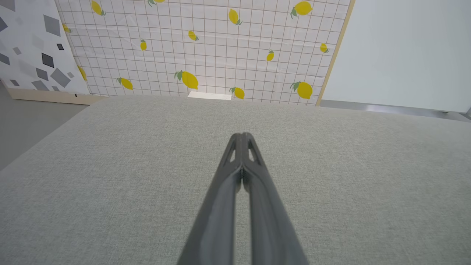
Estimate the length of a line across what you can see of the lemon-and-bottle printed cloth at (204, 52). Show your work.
Actual span ≈ 126.2 cm
Edge pixels: (72, 52), (333, 52)
Span in the image = 333 - 72 = 261 px
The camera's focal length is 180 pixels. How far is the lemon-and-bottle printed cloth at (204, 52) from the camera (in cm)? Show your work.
Distance = focal length · actual span / span in the image = 180 · 126.2 / 261 = 87.0 cm
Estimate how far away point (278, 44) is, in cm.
80.2
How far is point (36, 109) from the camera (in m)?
1.00
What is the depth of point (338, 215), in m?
0.20
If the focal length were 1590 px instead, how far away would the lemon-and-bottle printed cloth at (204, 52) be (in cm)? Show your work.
Distance = focal length · actual span / span in the image = 1590 · 126.2 / 261 = 768.8 cm
